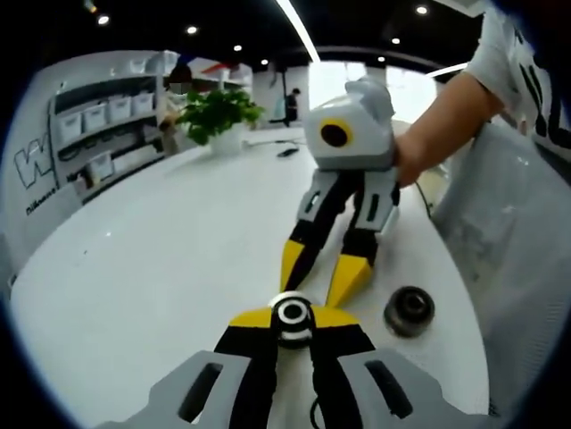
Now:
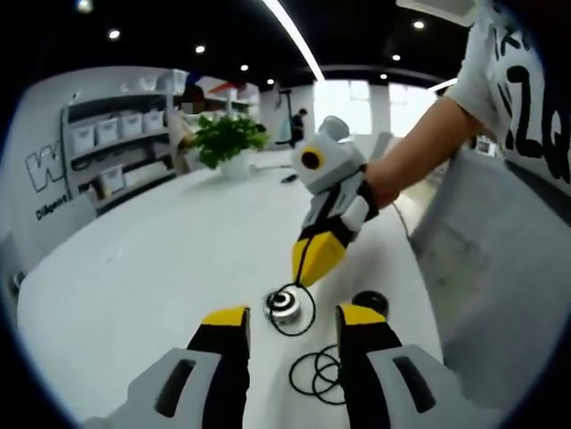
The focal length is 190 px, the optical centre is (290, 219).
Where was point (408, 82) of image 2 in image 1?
[406, 66]
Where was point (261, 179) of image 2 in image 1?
[255, 154]
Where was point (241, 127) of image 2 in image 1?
[233, 99]
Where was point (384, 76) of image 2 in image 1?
[381, 59]
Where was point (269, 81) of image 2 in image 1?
[263, 62]
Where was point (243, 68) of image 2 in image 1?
[236, 48]
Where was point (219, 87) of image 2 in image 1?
[211, 68]
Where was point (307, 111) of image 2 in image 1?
[300, 91]
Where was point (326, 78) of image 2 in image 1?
[321, 59]
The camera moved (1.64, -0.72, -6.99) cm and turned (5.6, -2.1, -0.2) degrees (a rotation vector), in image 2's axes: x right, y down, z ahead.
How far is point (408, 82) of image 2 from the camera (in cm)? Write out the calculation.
Same point in image 1: (406, 66)
Lens distortion: too large to triangulate
Depth by eye ~ 302.9 cm
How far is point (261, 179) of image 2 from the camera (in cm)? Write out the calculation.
Same point in image 1: (255, 154)
Lens distortion: small
With the camera's turn undone = (255, 154) rotated by (-5.6, 2.1, 0.2) degrees = (263, 174)
Shift in y = 174 - 179 = -5 px, too small to triangulate
Depth by eye ~ 76.2 cm
